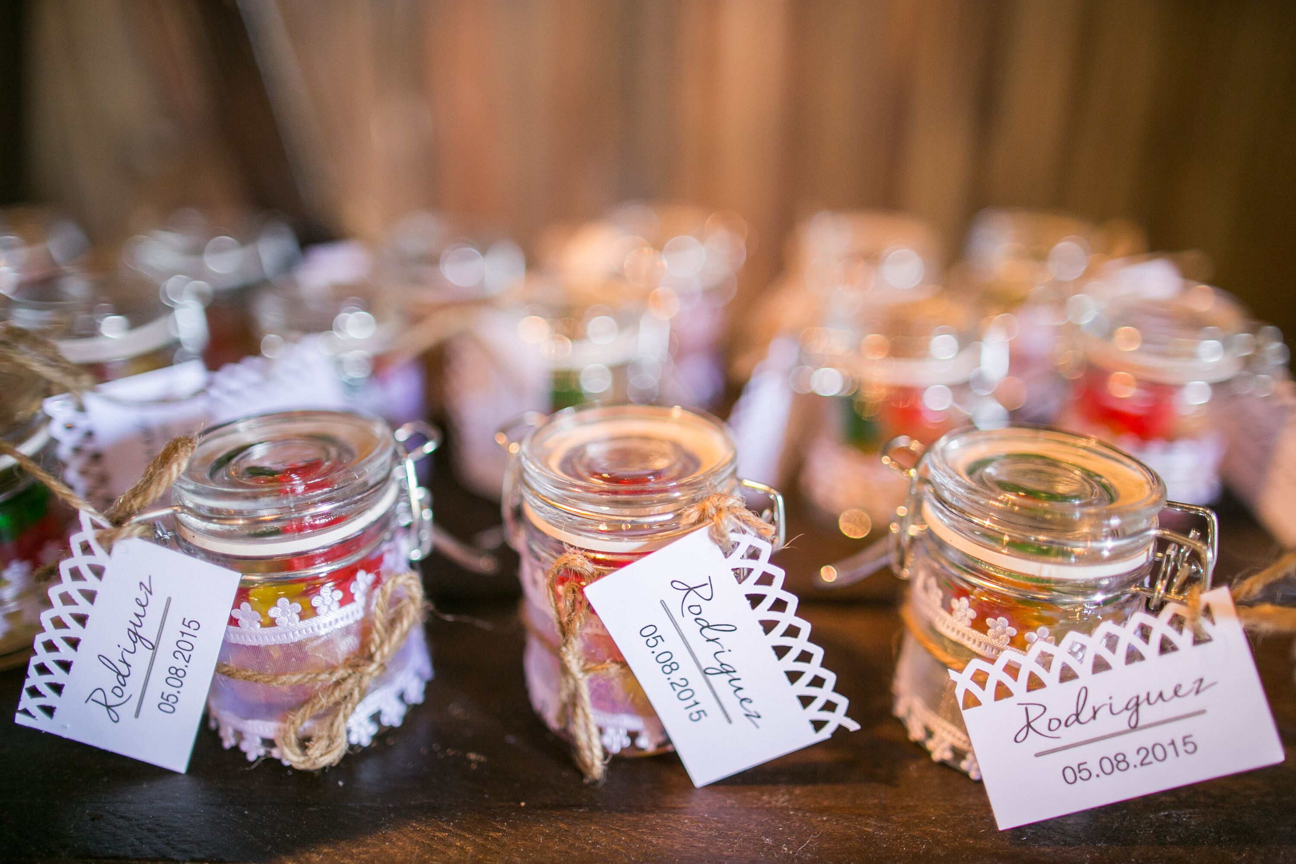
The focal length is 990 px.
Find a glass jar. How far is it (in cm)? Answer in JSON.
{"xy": [306, 558], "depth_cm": 22.3}
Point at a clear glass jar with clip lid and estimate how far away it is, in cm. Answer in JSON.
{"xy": [1025, 556], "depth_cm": 21.2}
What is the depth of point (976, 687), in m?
0.212
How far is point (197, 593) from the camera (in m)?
0.216
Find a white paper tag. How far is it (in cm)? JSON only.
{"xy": [1116, 713], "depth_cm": 21.3}
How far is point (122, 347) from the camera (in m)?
0.295
